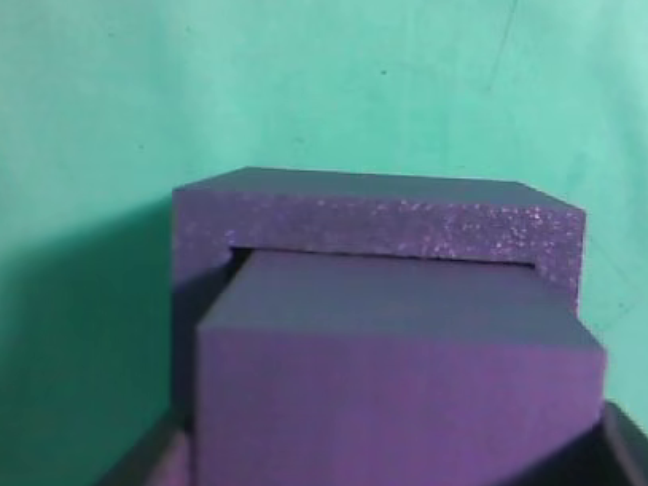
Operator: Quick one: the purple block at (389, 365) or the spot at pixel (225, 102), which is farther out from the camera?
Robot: the spot at pixel (225, 102)
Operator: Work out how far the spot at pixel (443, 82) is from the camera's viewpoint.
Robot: 9.1 inches
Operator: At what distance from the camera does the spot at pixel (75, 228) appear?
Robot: 9.3 inches
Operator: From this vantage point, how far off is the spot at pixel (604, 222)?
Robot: 9.3 inches
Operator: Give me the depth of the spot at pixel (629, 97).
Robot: 9.1 inches
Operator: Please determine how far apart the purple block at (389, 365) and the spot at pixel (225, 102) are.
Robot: 5.9 inches
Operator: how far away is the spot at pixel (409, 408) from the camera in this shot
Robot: 4.0 inches
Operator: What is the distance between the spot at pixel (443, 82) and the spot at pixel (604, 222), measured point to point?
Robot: 2.6 inches
